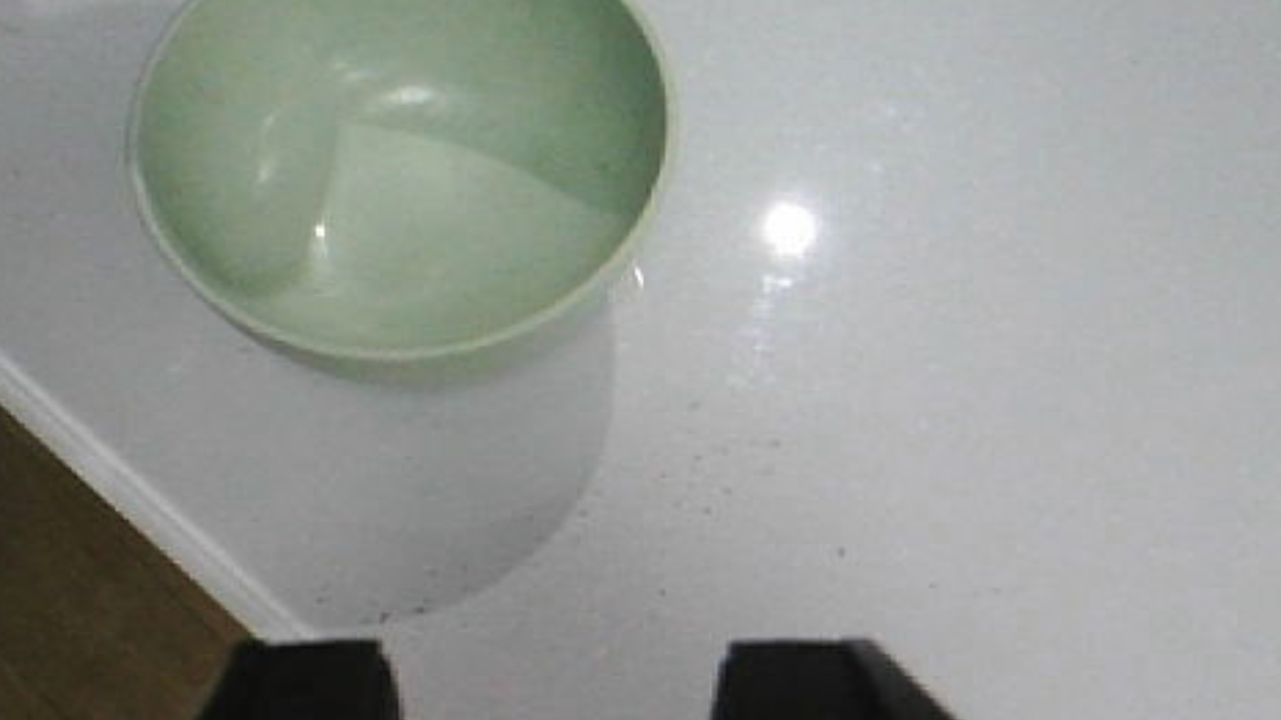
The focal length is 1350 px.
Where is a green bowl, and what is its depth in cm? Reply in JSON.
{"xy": [402, 116], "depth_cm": 37.9}
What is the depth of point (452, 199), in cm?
37.3
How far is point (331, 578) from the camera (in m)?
0.344
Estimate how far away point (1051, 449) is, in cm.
35.4
